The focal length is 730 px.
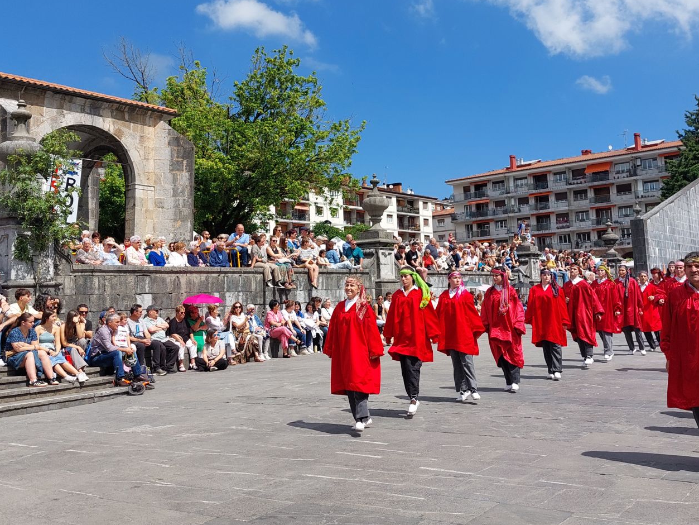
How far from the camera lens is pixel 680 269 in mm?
12940

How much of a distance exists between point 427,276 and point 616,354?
8.03 m

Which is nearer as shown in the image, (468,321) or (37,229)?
(468,321)

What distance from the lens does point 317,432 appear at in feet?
26.3

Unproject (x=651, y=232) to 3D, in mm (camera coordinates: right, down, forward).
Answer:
(11163, -1120, 26515)

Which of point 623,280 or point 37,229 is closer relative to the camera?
point 37,229

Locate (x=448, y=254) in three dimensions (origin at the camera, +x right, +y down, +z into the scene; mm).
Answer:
(3635, -308, 26666)

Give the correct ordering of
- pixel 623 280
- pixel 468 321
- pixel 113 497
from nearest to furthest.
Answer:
pixel 113 497
pixel 468 321
pixel 623 280

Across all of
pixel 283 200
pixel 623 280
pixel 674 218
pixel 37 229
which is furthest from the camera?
pixel 283 200

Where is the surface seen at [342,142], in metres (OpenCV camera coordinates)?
(-0.35, -5.91, 35.71)

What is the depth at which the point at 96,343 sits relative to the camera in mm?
12728

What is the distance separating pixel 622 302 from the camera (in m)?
15.3

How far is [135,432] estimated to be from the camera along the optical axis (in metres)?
8.48

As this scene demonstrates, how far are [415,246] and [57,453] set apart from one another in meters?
18.5

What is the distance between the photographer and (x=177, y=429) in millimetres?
8576

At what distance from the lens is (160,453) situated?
7252 mm

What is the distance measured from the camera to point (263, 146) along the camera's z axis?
112 ft

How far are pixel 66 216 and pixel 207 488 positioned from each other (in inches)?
369

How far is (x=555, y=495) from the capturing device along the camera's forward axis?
206 inches

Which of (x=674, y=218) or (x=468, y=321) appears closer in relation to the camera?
(x=468, y=321)

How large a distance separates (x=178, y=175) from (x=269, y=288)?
24.6ft

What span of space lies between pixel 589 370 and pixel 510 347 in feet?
11.3

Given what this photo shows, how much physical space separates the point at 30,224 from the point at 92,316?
245 cm
